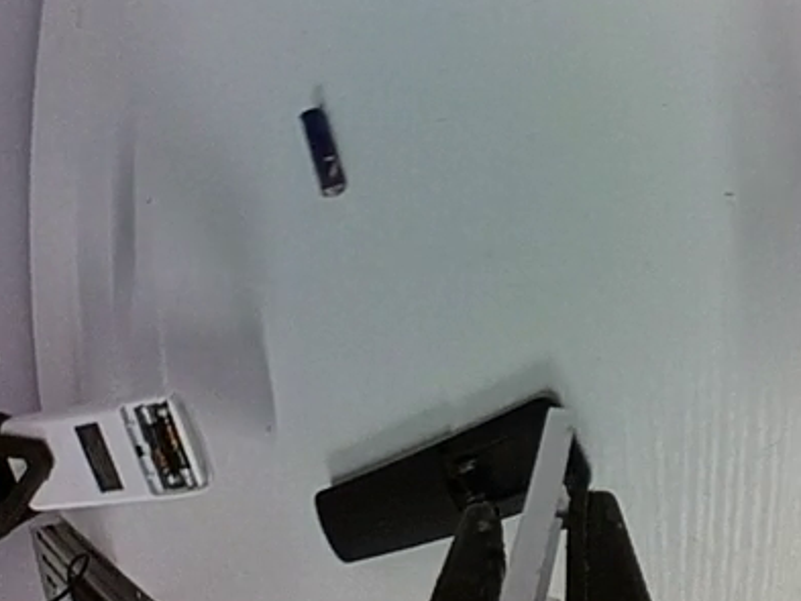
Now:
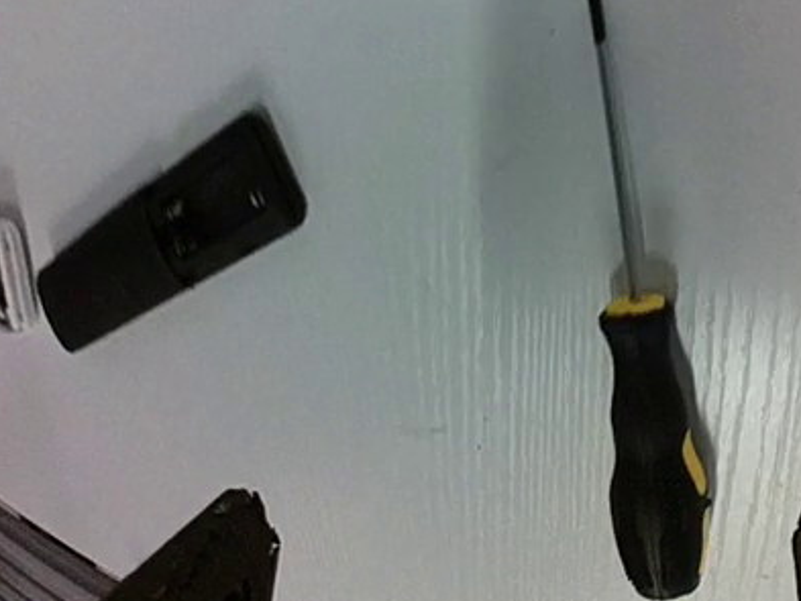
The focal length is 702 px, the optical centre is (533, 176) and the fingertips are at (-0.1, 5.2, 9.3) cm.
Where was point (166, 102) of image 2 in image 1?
[452, 372]
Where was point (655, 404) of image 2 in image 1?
out of view
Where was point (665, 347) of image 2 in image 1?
out of view
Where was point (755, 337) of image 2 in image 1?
out of view
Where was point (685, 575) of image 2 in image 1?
out of view
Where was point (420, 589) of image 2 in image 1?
out of view
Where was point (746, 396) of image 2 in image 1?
out of view
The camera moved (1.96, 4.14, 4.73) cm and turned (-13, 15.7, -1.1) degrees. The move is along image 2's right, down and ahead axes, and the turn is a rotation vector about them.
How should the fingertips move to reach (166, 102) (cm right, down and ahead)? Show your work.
In image 1: (452, 372)
Lens distortion: too large to triangulate
Depth ≈ 21.6 cm
Right of the camera ≈ -12.5 cm
Down from the camera ≈ -2.5 cm
From the fingertips = (right, down, depth) − fingertips = (-12.5, -2.5, 21.6) − (-0.1, 5.2, 9.3) = (-12.4, -7.7, 12.3) cm
Between the fingers? no
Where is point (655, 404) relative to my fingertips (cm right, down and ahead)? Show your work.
In image 1: out of view, so can't triangulate
Depth ≈ 16.0 cm
Right of the camera ≈ 2.9 cm
Down from the camera ≈ 5.4 cm
From the fingertips = (right, down, depth) − fingertips = (2.9, 5.4, 16.0) − (-0.1, 5.2, 9.3) = (3.0, 0.2, 6.7) cm
Between the fingers? no
